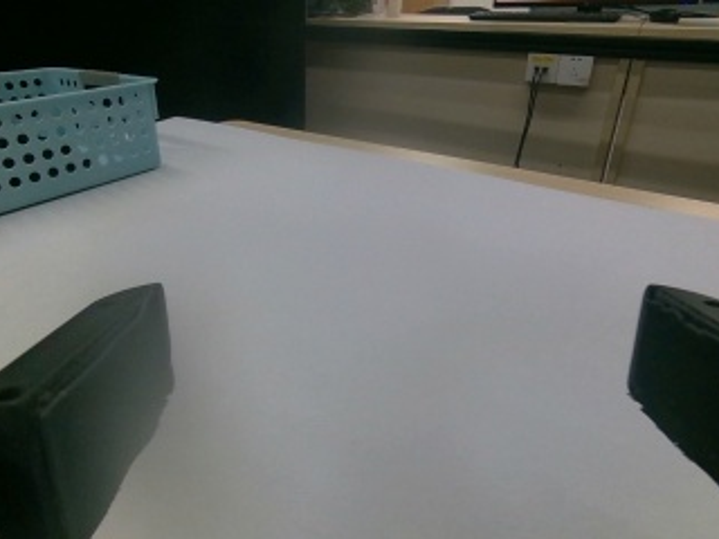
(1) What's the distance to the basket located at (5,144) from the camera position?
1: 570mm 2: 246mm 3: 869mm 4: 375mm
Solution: 4
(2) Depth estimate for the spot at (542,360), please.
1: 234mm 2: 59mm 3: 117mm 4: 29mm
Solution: 1
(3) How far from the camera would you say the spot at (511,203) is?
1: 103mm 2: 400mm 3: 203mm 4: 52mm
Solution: 2
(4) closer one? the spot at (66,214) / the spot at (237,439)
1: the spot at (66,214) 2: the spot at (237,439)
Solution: 2
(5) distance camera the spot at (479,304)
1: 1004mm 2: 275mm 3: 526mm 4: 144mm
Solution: 2
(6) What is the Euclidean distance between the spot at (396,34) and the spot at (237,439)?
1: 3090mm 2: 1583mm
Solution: 2
